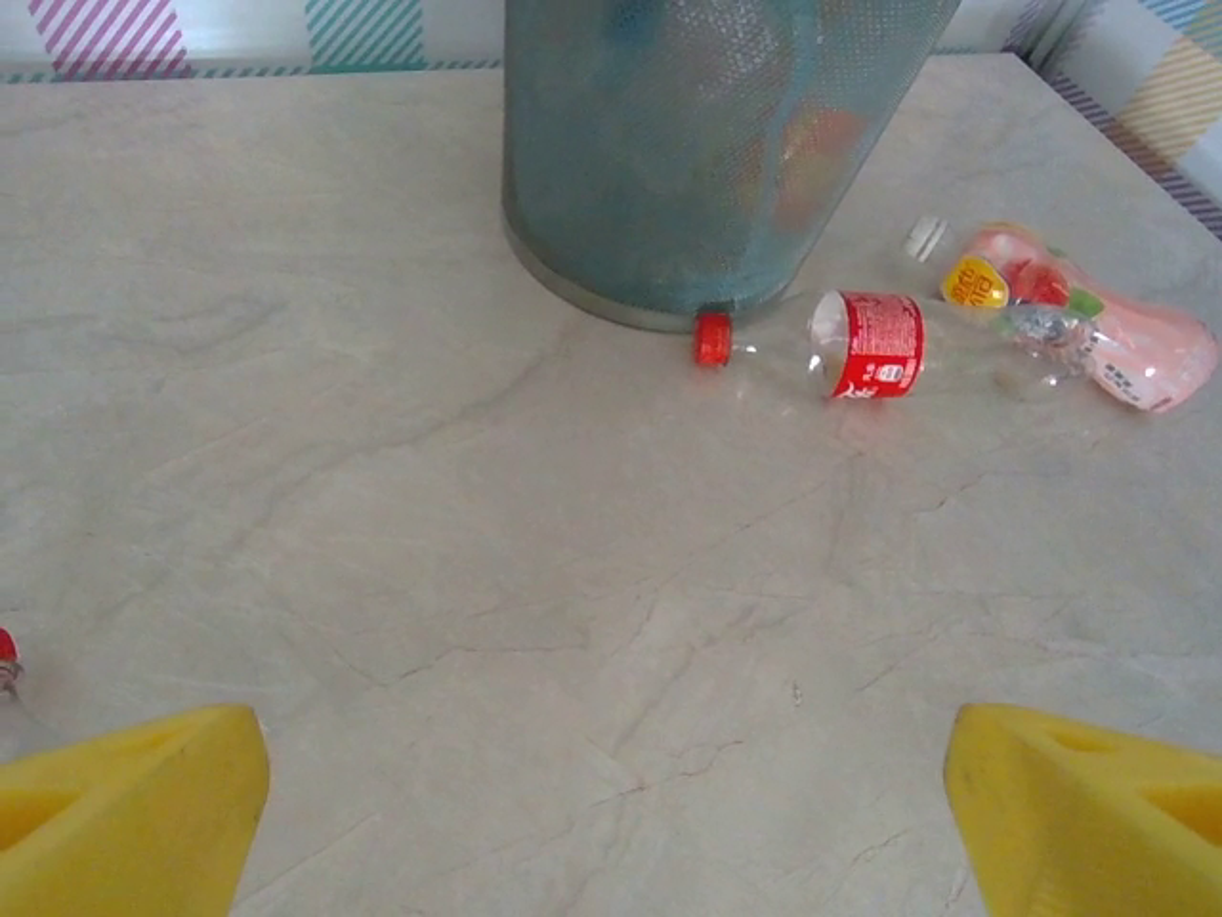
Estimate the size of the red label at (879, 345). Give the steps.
Real span ≈ 6.1 cm
Edges: (876, 397), (883, 294)
Span in pixels = √((883 − 876)² + (397 − 294)²) = 103 px
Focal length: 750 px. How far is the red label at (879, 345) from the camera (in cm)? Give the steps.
Distance = focal length × real span / span in pixels = 750 × 6.1 / 103 = 44.4 cm
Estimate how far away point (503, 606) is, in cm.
35.5
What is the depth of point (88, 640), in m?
0.314
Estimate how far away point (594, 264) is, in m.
0.442
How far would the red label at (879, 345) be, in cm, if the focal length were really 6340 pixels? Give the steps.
Distance = focal length × real span / span in pixels = 6340 × 6.1 / 103 = 375.5 cm
